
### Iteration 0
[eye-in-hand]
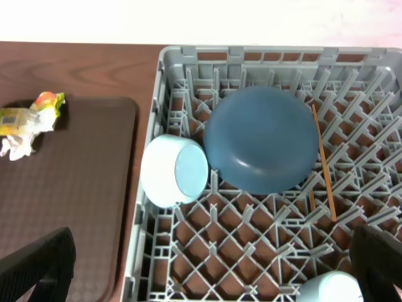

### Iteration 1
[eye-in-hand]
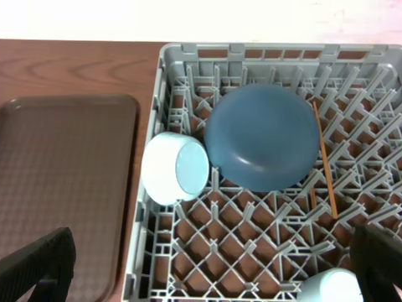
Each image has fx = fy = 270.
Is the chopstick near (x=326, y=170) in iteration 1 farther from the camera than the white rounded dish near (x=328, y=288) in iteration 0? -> yes
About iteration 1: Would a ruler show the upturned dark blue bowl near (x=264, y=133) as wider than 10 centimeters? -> yes
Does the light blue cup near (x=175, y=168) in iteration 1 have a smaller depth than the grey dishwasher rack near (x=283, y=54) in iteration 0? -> yes
